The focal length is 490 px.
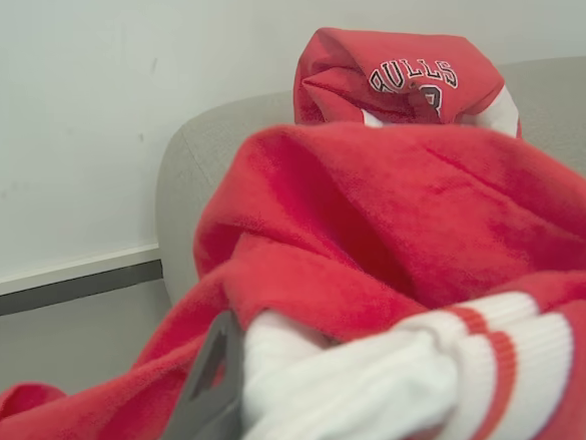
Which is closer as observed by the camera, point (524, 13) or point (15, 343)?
point (15, 343)

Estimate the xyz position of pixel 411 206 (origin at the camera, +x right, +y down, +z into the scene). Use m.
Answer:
(0.025, -0.003, 0.106)

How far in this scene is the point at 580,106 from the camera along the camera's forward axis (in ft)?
1.759

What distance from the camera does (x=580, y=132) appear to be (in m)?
0.481

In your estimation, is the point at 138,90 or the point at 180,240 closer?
the point at 180,240

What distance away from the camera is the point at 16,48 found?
615 mm

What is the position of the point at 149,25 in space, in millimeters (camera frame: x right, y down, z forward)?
(-185, -247, 667)

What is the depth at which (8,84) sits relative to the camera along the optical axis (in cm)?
62.8

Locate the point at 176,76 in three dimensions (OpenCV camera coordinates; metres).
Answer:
(-0.161, -0.195, 0.710)

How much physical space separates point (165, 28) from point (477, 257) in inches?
25.96

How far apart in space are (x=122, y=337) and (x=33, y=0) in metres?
0.458

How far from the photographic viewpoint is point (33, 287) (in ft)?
2.501

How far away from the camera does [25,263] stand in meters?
0.748

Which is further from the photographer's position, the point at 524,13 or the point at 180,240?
the point at 524,13

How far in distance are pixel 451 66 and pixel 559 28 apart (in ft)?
2.293

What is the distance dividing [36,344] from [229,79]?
0.491 meters

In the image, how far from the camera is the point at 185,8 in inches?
26.55

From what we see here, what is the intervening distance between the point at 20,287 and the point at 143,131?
32.1 cm

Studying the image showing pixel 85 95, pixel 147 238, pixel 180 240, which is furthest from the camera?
pixel 147 238

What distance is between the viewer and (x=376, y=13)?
78.1cm

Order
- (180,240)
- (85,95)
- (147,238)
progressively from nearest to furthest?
(180,240) → (85,95) → (147,238)

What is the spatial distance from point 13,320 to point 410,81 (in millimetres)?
703

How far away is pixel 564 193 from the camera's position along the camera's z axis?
98 mm
